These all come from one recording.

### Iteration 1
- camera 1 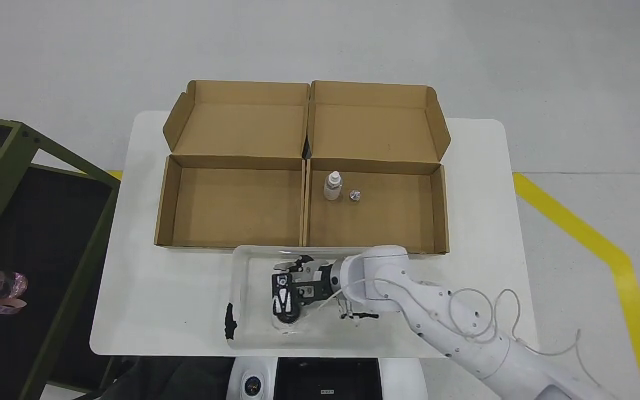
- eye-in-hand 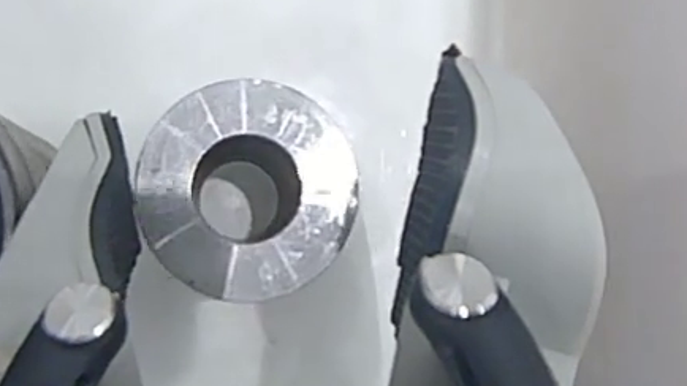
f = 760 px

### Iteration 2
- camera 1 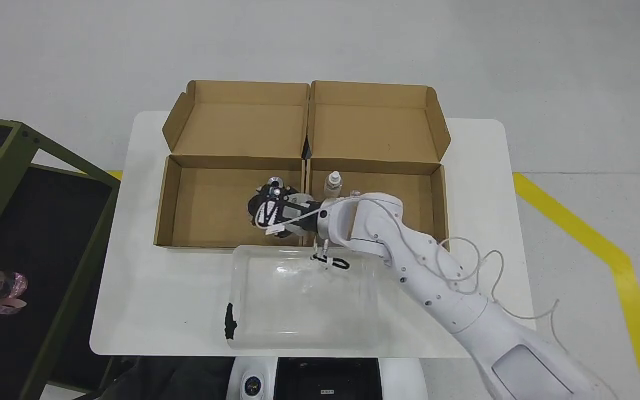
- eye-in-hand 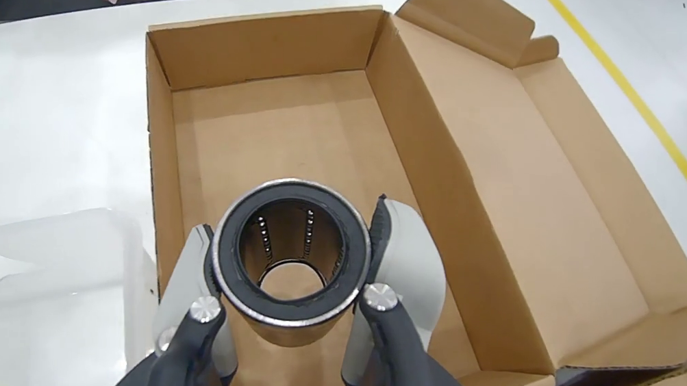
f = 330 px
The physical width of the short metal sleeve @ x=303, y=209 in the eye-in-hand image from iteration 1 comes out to 3.8 cm.
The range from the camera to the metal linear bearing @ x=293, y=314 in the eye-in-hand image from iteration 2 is 9.9 cm.
